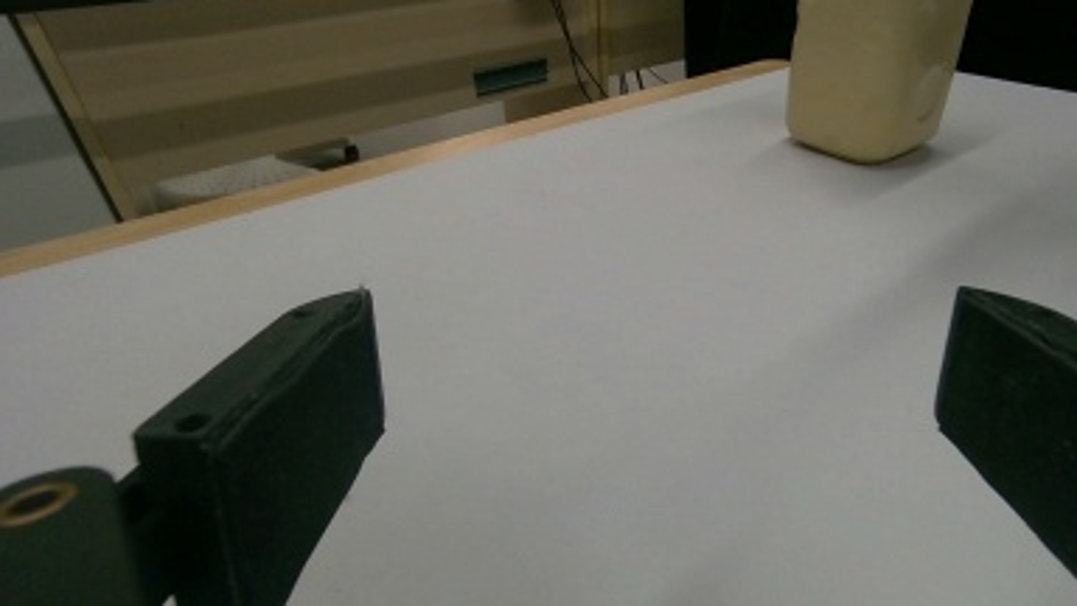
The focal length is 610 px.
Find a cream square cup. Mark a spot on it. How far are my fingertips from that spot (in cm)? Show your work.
Where the fingertips would meet: pixel (644, 318), depth ≈ 11.4 cm
Cream square cup: pixel (882, 9), depth ≈ 34.1 cm
Ahead = object depth − fingertip depth = 34.1 − 11.4 = 22.7 cm
Right of the fingertips ≈ 15.3 cm
Down from the fingertips ≈ -15.9 cm
Distance = √(ahead² + right² + down²) = √(22.7² + 15.3² + (-15.9)²) = 31.7 cm
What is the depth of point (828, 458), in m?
0.194
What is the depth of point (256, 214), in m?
0.371
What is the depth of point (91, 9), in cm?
106.4
